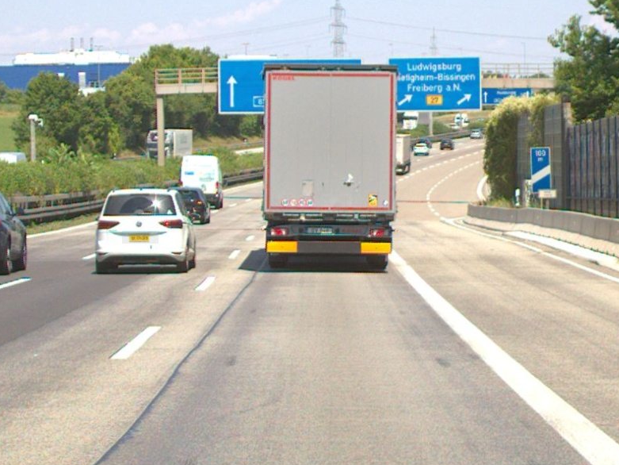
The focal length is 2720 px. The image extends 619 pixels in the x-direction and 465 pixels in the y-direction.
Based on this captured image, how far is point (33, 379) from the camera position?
72.6 ft

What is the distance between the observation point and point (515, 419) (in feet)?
61.7

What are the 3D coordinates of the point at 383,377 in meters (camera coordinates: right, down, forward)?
(0.61, 1.20, 22.53)

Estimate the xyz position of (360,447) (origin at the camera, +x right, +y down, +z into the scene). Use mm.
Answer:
(309, 1296, 16551)

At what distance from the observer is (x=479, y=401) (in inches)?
780

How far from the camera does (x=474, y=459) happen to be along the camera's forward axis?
15.6 m

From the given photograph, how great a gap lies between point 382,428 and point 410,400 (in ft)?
7.56

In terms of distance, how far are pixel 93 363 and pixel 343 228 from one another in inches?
1060

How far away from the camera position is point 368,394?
20.6 metres

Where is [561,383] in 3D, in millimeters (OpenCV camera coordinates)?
(2056, 1228, 22158)

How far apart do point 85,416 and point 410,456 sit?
3415 mm

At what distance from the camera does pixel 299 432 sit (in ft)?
57.1

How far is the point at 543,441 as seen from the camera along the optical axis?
1701cm

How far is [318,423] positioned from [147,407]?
1458 millimetres

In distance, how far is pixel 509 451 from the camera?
638 inches

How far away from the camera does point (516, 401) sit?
783 inches
